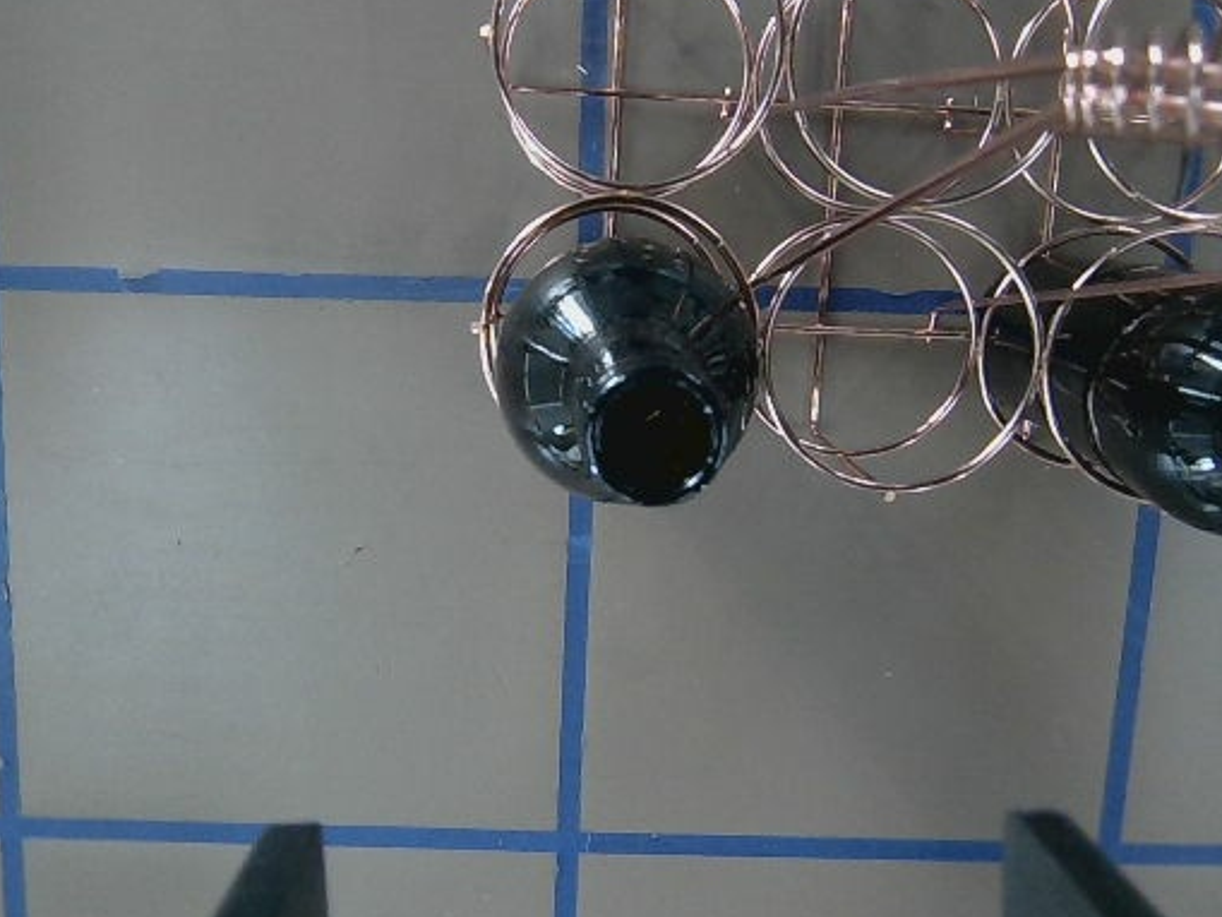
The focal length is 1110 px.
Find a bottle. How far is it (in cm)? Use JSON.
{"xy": [594, 406], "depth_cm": 20.0}
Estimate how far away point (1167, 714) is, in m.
0.476
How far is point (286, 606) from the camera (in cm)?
46.9
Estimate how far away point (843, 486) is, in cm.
46.1
